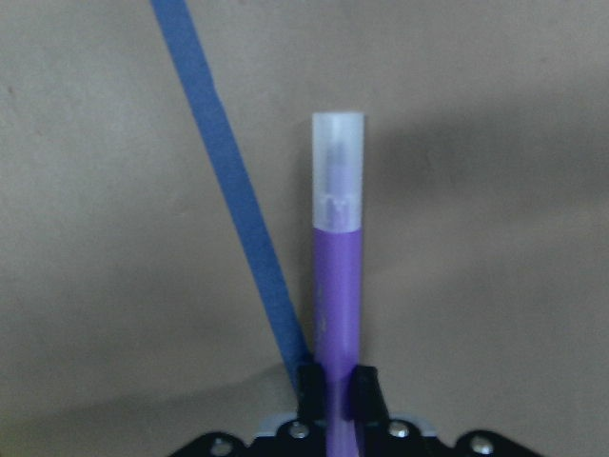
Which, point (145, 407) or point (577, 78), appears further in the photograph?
point (145, 407)

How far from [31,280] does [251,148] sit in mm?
93

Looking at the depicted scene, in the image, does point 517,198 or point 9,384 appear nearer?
point 517,198

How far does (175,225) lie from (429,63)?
0.317 ft

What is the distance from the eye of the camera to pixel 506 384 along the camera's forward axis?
0.161m

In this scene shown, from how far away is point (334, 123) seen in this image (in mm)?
132

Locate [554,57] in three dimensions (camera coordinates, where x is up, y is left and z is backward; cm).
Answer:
(5.1, -7.4, -13.2)

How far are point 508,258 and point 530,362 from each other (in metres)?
0.041

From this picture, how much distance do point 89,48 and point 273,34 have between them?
0.187 ft

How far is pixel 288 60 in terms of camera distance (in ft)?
0.441

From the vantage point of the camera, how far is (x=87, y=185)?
0.147m

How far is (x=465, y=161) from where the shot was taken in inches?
5.54

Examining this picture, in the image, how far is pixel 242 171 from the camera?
144 millimetres

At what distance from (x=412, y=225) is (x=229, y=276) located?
65mm

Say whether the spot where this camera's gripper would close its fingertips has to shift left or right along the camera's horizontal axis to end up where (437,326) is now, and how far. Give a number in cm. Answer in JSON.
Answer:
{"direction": "right", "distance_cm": 3.4}

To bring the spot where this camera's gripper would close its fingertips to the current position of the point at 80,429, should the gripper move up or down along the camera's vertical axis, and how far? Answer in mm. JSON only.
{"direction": "down", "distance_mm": 21}

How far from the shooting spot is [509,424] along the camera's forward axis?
0.542ft

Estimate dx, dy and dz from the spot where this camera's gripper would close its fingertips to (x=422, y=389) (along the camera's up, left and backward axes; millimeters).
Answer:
(-1, -30, -2)

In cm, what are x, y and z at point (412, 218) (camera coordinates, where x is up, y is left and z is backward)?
(0.3, -3.5, -14.6)

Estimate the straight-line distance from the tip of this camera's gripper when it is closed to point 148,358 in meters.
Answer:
0.072

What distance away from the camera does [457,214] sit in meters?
0.145

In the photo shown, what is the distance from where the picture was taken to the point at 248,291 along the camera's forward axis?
6.10 inches

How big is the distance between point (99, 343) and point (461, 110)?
15.0 cm

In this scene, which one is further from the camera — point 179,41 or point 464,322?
point 464,322

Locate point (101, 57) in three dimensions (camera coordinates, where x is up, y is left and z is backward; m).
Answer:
(0.053, 0.064, -0.136)
